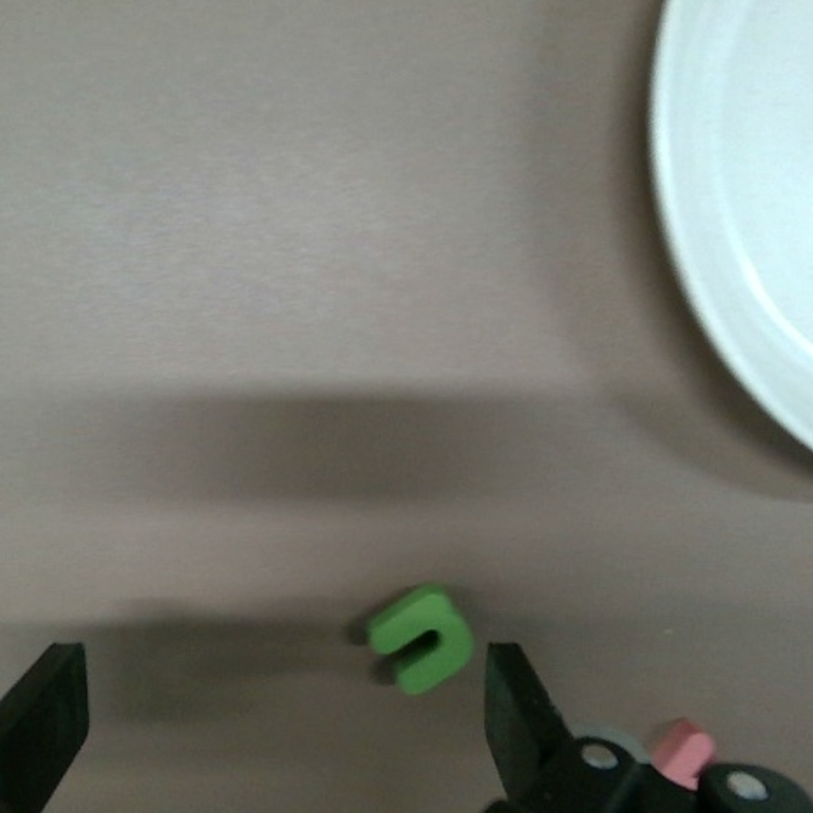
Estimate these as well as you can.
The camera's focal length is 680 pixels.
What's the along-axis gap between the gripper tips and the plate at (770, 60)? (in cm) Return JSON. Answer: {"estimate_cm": 2.0}
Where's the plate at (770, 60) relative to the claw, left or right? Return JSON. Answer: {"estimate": "right"}
